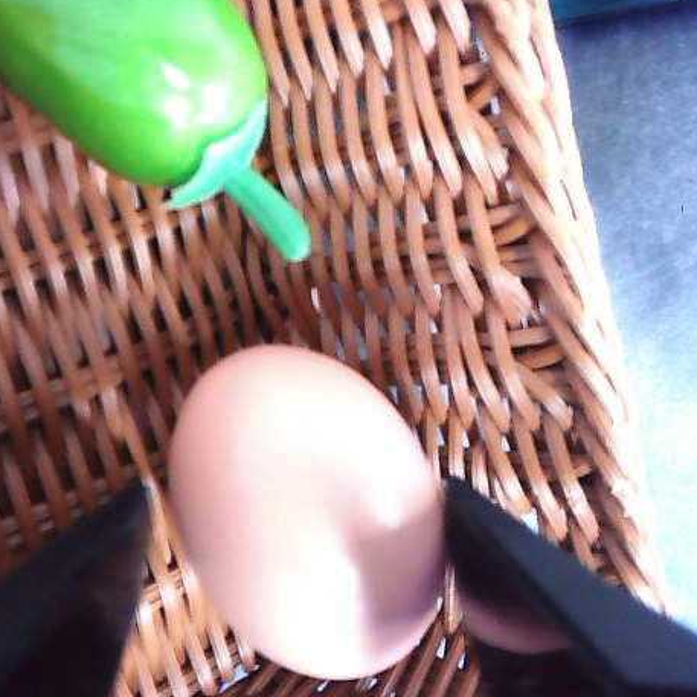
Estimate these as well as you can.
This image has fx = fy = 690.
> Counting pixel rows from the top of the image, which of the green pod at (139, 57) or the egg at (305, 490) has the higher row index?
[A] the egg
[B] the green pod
[A]
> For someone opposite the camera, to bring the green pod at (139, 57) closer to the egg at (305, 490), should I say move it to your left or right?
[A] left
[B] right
[A]
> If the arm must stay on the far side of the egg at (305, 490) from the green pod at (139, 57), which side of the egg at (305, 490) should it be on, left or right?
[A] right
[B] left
[A]
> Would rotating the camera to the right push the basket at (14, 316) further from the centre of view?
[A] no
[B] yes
[B]
